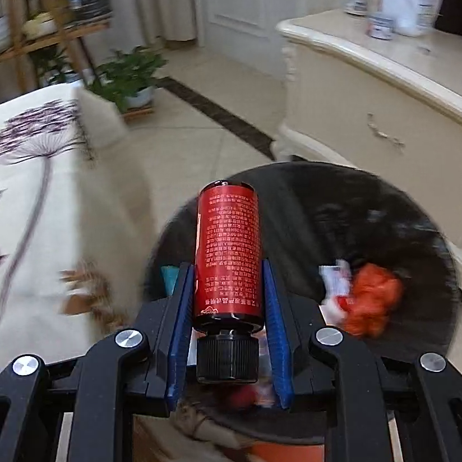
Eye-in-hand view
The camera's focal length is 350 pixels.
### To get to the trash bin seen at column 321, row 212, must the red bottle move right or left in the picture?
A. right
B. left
A

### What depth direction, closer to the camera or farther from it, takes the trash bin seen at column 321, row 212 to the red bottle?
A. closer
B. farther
A

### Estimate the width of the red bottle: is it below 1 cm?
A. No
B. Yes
A

